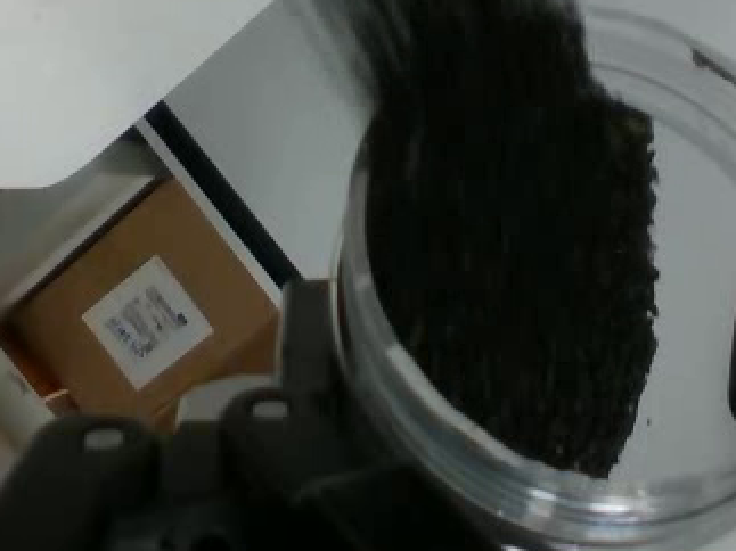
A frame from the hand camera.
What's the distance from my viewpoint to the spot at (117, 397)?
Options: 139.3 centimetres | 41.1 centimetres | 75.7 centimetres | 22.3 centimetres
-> 139.3 centimetres
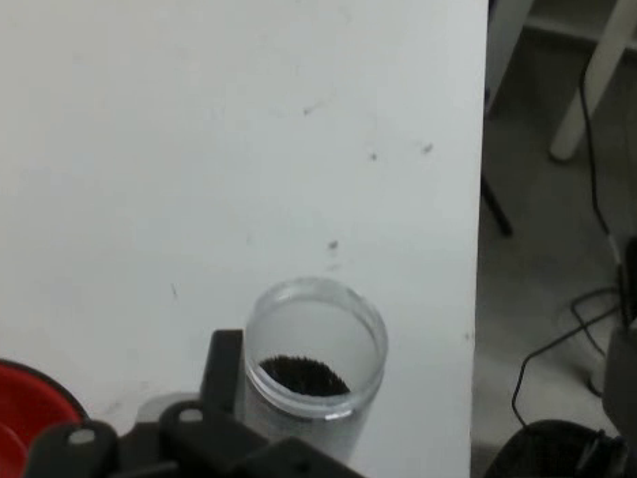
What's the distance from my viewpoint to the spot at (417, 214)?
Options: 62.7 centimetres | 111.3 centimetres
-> 62.7 centimetres
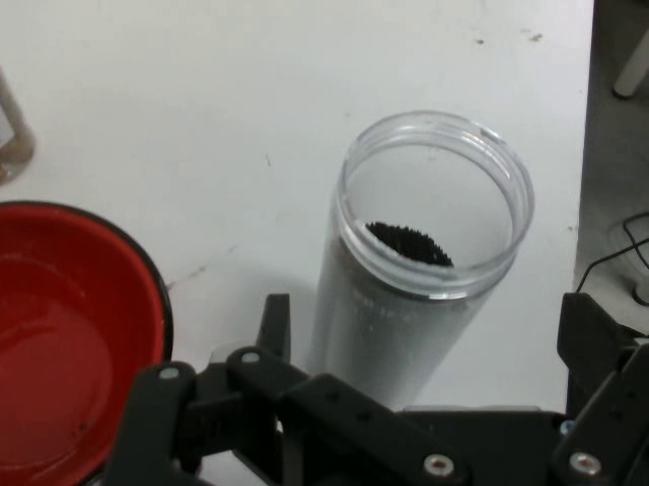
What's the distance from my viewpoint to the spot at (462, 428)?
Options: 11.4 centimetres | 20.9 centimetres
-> 11.4 centimetres
